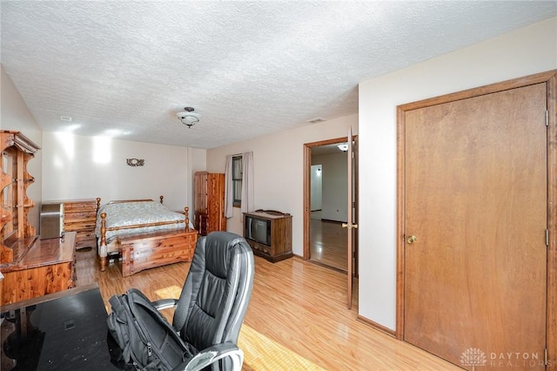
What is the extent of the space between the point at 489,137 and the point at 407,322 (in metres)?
1.66

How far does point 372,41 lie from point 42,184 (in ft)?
20.4

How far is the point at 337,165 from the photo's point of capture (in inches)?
317

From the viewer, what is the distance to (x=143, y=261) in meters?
3.51

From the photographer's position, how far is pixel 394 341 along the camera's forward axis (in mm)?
2006

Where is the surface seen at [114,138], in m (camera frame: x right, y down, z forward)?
(-3.83, -1.11, 5.24)

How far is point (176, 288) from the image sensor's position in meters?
2.96

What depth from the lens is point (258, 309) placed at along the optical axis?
8.30ft

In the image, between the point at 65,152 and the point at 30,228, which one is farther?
the point at 65,152

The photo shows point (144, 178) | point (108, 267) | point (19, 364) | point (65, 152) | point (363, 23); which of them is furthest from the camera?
point (144, 178)

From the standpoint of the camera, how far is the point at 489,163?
162 cm

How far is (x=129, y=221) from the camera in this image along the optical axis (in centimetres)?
383

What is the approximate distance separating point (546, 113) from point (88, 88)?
3.95 metres

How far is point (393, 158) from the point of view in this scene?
210 centimetres

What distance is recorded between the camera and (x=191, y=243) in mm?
4031

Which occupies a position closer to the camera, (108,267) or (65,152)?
(108,267)

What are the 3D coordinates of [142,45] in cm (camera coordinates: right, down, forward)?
(-102, -105, 168)

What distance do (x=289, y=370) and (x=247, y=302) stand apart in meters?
0.99

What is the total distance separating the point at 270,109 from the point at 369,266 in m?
2.35

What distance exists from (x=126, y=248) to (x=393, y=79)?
4.07 metres

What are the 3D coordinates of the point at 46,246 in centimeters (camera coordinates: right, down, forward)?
(-235, 62, 227)

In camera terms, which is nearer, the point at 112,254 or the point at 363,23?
the point at 363,23

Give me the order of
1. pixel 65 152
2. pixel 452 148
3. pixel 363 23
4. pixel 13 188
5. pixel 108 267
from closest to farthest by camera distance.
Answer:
pixel 363 23, pixel 452 148, pixel 13 188, pixel 108 267, pixel 65 152
